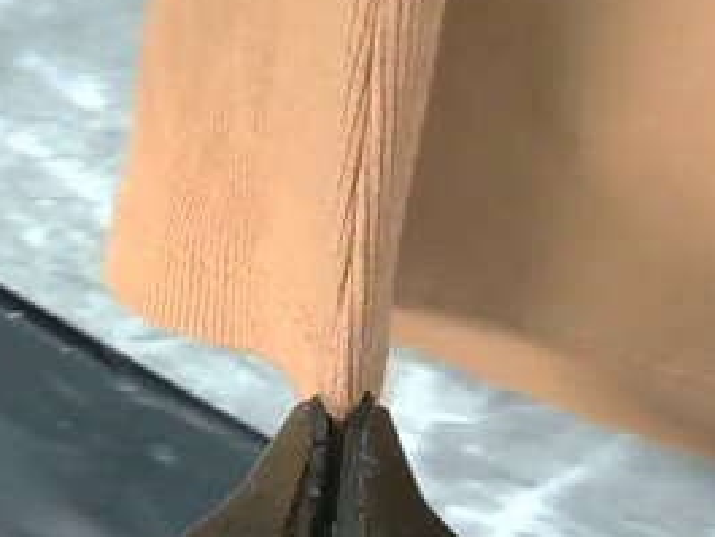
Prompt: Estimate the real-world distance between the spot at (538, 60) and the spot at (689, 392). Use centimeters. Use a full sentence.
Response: The straight-line distance between the spot at (538, 60) and the spot at (689, 392) is 6.0 centimetres.

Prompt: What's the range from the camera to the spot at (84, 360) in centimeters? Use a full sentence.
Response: As far as I can tell, the spot at (84, 360) is 23.8 centimetres from the camera.

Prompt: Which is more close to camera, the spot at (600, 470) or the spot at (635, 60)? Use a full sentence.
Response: Of the spot at (600, 470) and the spot at (635, 60), the shallower in depth is the spot at (635, 60).

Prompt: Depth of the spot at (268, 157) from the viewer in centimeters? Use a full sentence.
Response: Measured from the camera, the spot at (268, 157) is 19.4 centimetres away.

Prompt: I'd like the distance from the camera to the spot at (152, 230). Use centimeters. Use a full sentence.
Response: The depth of the spot at (152, 230) is 21.5 centimetres.

